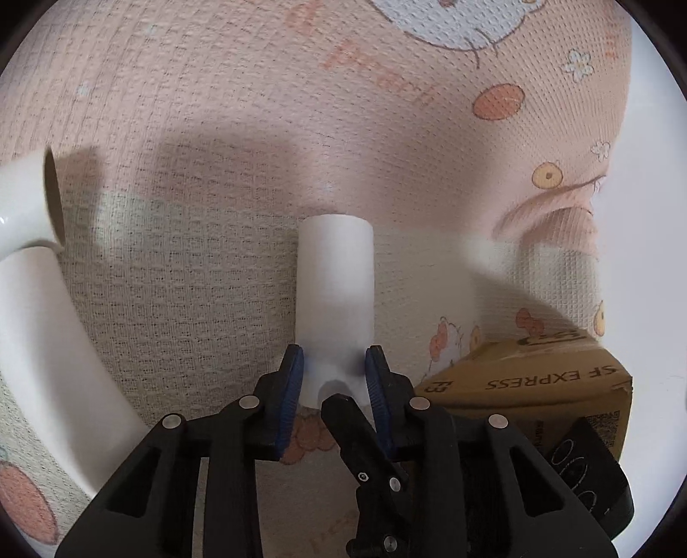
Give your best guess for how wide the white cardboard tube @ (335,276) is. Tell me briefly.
The white cardboard tube @ (335,276): about 39 millimetres.
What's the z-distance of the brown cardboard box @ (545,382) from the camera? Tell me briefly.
Roughly 133 millimetres.
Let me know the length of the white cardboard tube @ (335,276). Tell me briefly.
I'd put the white cardboard tube @ (335,276) at 87 millimetres.
